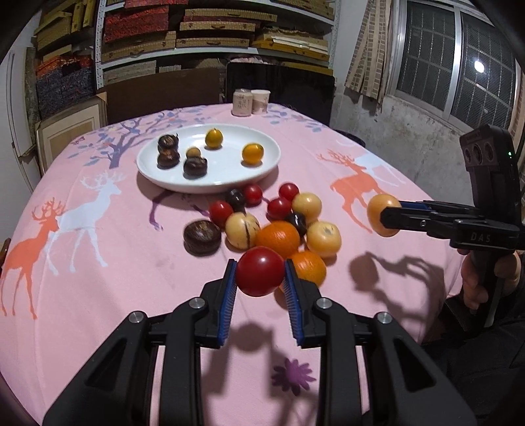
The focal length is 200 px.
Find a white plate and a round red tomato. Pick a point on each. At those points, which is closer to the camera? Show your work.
White plate: at (226, 173), depth ≈ 32.4 cm
Round red tomato: at (252, 191), depth ≈ 27.2 cm
Compare the depths: 27.2 < 32.4
Answer: round red tomato
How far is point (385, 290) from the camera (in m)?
0.188
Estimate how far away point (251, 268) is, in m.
0.104
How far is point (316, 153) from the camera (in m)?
0.439
